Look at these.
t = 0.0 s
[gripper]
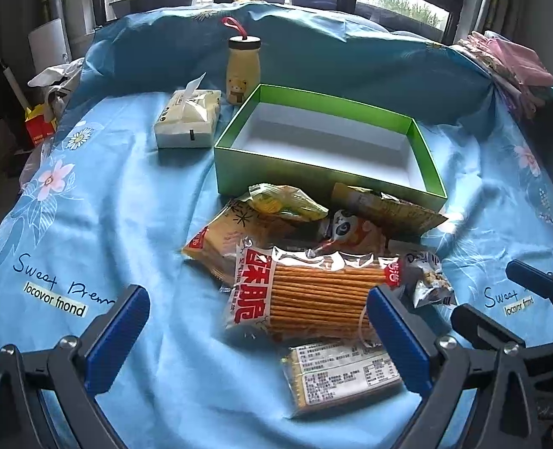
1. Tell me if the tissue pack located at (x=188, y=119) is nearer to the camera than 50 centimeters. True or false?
true
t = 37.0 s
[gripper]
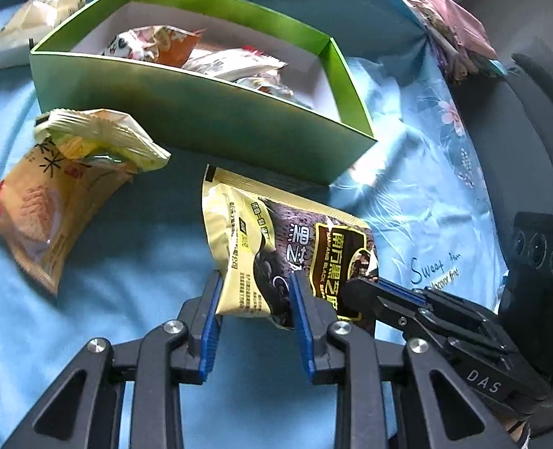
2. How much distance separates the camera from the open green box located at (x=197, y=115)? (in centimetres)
The open green box located at (x=197, y=115) sits about 15.7 centimeters away.
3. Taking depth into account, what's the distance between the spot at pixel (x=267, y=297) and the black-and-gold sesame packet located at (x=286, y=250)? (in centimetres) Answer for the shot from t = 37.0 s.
They're about 3.0 centimeters apart.
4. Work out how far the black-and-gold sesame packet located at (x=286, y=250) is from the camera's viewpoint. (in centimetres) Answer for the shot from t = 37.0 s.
The camera is 13.2 centimeters from the black-and-gold sesame packet located at (x=286, y=250).
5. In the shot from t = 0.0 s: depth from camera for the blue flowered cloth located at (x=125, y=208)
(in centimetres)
Roughly 27.4 centimeters.
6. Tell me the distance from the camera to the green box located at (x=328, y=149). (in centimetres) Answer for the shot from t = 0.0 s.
Depth: 39.9 centimeters.
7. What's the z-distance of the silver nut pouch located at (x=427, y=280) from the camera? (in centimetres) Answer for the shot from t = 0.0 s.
That's 21.1 centimeters.
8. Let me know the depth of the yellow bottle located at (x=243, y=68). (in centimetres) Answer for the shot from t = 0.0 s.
The camera is 41.9 centimeters from the yellow bottle located at (x=243, y=68).
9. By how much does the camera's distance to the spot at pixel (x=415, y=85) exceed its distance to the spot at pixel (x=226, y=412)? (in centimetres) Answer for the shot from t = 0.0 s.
Depth difference is 35.0 centimeters.
